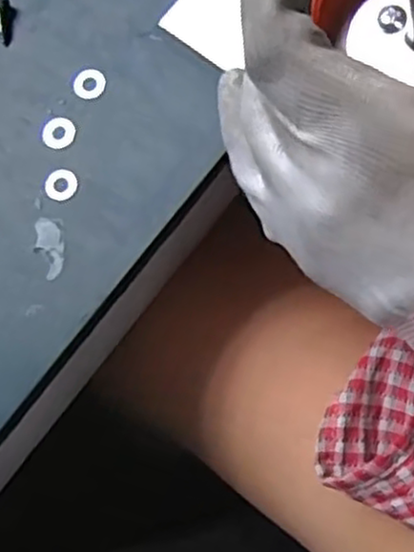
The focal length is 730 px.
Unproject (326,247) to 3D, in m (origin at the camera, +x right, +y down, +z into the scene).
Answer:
(0.036, -0.008, 0.214)

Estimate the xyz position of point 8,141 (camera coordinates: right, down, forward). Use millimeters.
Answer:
(-76, -52, 294)

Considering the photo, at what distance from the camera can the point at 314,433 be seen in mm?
304

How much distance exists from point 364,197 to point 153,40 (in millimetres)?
135

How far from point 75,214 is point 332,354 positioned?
121 millimetres

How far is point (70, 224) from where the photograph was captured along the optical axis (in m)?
0.281

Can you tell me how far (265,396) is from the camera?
0.316 m

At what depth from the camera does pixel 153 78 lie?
0.287 m

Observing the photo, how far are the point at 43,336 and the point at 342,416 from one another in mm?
124

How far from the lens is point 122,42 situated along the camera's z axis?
0.293 m

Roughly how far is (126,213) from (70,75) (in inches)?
2.46

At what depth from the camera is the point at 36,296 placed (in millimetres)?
278

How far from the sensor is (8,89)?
0.300 meters

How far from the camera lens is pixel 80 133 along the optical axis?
0.289 meters

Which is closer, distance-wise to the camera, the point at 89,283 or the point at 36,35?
the point at 89,283

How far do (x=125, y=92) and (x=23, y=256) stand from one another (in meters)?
0.074

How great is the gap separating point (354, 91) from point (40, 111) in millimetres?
147

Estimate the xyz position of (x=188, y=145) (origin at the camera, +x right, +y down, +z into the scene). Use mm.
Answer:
(-6, -49, 278)

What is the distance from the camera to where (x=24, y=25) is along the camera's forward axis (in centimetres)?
30.6
